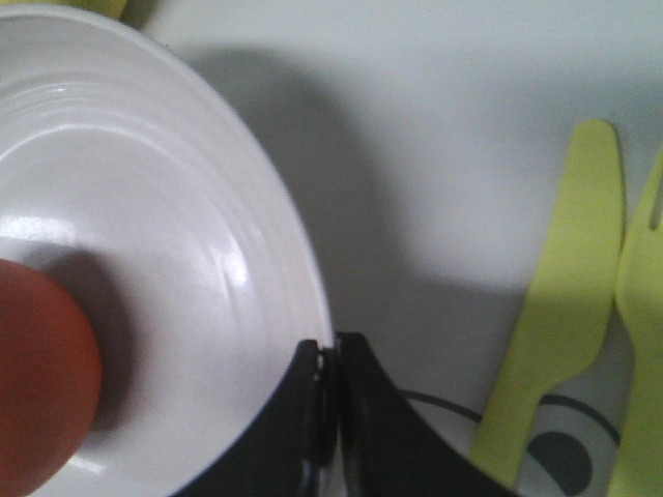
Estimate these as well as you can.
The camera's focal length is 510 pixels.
does point column 243, row 225 sit further than 2 inches away from the lens
True or false?
=> true
Can you see a plate? True or false?
=> true
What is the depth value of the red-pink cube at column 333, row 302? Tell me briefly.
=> This photo doesn't show any red-pink cube.
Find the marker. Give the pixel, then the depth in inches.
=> I'd need a view that shows the marker, and this one doesn't.
How far away from the viewer does point column 605, row 201 sit? Tell me briefly.
=> It's about 6 inches away.
